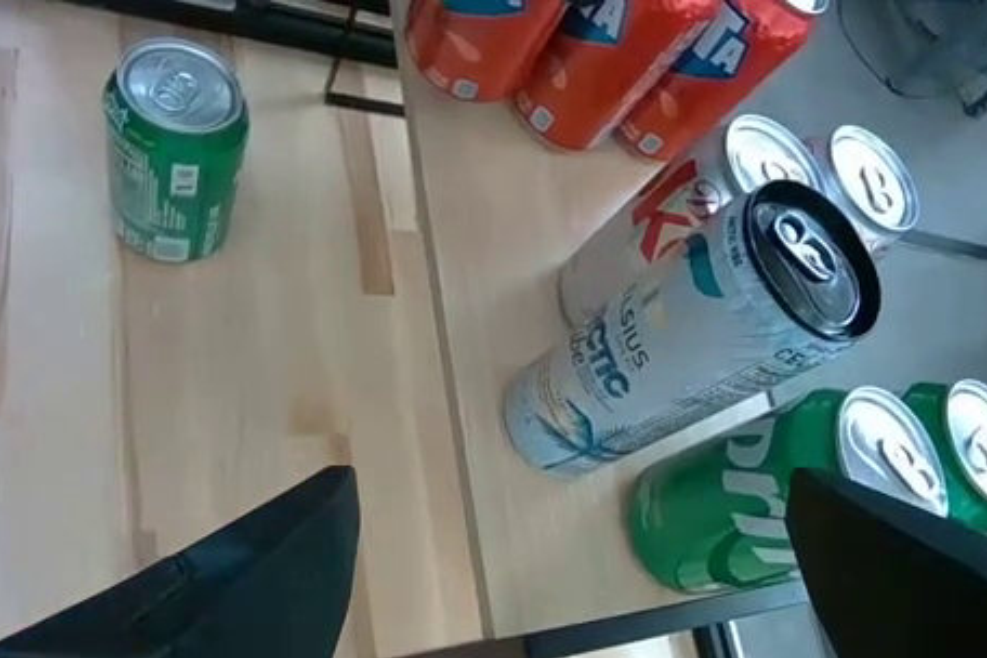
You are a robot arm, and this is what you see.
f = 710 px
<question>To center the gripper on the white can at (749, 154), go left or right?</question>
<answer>right</answer>
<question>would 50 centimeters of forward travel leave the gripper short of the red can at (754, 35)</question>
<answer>no</answer>
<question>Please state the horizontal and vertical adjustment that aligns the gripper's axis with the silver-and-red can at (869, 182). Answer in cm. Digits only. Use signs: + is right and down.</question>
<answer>13.8, -2.9</answer>
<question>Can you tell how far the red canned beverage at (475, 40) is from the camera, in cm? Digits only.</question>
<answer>32.3</answer>
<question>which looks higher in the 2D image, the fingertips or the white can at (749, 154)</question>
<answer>the white can at (749, 154)</answer>
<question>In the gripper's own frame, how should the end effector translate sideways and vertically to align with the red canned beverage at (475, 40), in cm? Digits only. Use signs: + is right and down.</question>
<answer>-3.5, -8.9</answer>
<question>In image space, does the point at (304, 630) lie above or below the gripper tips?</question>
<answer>below</answer>
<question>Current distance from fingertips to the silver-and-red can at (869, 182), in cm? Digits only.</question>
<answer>26.2</answer>
